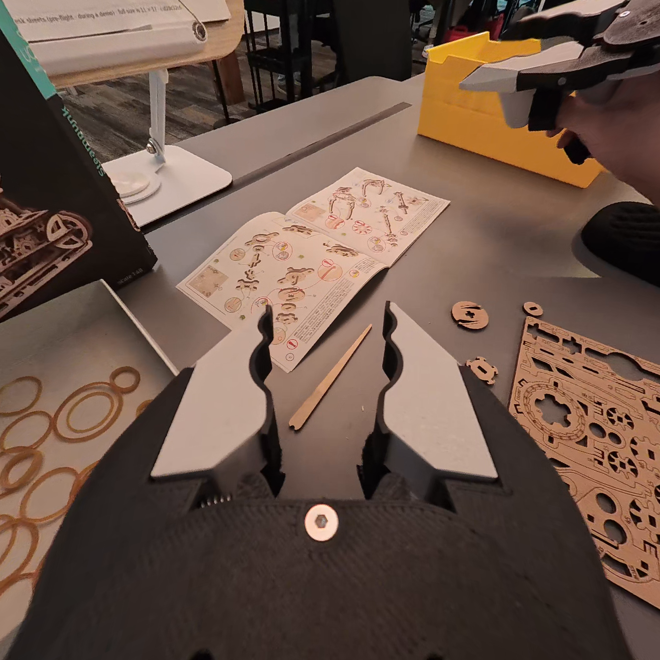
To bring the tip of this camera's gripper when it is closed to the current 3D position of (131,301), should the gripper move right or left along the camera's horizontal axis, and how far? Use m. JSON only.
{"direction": "left", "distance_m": 0.173}

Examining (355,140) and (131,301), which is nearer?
(131,301)

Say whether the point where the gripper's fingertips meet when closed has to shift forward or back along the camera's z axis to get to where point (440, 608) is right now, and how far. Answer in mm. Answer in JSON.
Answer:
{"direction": "back", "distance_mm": 112}

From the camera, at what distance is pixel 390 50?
862mm

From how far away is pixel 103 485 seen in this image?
0.06 m

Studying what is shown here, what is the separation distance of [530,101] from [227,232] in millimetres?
323

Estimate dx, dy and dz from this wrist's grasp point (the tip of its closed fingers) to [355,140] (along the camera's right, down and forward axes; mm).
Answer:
(43, -298, 302)

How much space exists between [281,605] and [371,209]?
13.91 inches

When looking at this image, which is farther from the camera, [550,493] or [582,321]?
[582,321]

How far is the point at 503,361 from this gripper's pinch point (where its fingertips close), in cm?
15.8

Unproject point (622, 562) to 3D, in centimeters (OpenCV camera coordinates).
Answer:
(15.4, 12.3, 14.6)

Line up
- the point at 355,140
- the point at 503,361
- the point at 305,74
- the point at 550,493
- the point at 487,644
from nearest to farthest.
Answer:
the point at 487,644, the point at 550,493, the point at 503,361, the point at 355,140, the point at 305,74

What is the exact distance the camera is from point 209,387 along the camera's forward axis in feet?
0.28

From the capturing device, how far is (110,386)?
7.64 inches

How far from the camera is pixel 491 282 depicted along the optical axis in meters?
0.27

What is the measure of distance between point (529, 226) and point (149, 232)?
433 mm

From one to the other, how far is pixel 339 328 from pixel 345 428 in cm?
8.3

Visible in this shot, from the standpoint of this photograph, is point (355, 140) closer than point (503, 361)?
No

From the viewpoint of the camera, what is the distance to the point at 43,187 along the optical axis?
17.6 cm

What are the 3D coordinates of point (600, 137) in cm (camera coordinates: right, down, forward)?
(24.7, -17.6, 25.3)

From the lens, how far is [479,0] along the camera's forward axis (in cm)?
324.2

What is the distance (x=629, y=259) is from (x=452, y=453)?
0.36 m

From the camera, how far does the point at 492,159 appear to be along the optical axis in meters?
0.42

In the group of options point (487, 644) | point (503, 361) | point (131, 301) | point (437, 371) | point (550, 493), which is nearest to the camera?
point (487, 644)

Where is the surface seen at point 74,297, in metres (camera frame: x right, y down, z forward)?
(-0.191, -0.024, 0.206)

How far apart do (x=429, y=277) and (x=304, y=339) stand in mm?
142

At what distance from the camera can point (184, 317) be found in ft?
0.77
